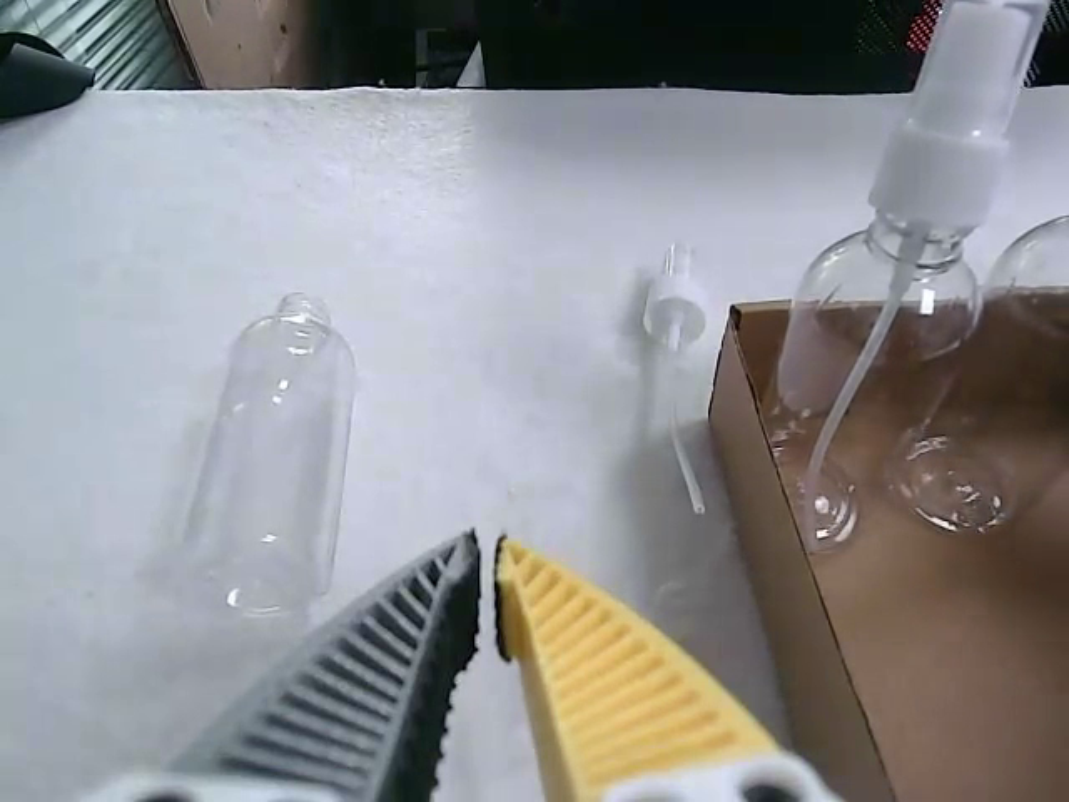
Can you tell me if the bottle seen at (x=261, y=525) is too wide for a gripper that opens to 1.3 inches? yes
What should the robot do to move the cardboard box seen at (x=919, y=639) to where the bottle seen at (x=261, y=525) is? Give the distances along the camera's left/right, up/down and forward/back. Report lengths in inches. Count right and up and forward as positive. [-7.6, +1.1, +1.1]
